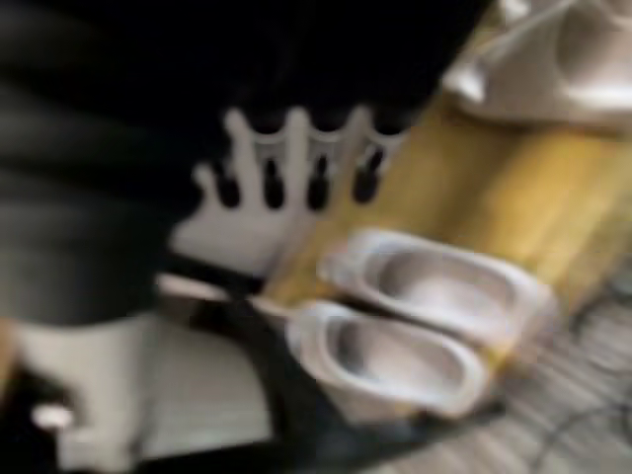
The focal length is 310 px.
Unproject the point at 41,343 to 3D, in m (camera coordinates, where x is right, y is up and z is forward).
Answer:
(-0.099, -0.035, 0.119)

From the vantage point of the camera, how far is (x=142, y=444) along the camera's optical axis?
0.168 m

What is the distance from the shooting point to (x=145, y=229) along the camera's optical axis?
0.103 m

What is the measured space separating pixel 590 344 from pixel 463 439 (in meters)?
0.270

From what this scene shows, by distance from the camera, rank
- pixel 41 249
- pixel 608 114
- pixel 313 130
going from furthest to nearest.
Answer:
pixel 608 114
pixel 313 130
pixel 41 249

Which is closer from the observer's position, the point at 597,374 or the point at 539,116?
the point at 539,116

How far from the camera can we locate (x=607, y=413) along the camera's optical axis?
45.2 centimetres

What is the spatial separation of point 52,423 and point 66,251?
11.2 cm

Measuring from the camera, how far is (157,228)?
0.103m

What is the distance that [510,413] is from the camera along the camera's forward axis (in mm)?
540

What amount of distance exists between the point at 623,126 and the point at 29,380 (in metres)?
0.507

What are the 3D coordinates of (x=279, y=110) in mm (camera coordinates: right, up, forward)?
(-6, 39, 86)

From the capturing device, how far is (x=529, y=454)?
50.3 centimetres

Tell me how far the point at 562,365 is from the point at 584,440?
10.9 cm

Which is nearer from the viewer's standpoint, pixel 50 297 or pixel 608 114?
pixel 50 297

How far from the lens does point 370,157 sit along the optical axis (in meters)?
0.122

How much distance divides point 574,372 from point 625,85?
423 millimetres

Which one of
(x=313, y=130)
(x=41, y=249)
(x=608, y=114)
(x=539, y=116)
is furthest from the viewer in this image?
(x=539, y=116)

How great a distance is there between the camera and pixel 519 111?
1.206 ft

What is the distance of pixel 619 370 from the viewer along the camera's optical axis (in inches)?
18.02

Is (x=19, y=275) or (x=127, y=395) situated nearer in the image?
(x=19, y=275)

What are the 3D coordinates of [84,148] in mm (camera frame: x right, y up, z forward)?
(-58, 27, 83)
